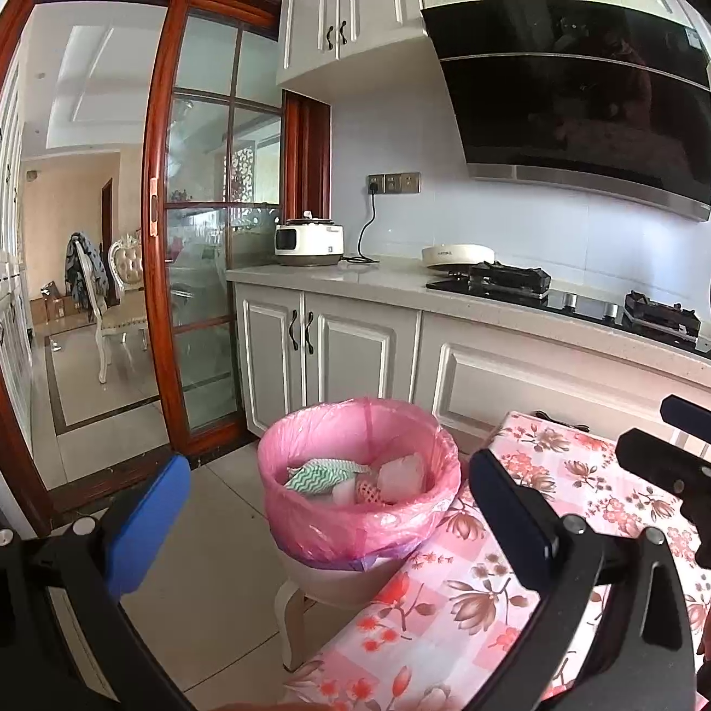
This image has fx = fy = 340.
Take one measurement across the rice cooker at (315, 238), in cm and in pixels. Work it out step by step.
True span ≈ 26.8 cm
Opposite edges: (275, 238), (343, 238)
Span in the image = 343 − 275 = 68 px
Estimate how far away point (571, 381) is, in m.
0.543
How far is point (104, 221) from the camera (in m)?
3.884
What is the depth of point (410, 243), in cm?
130.3
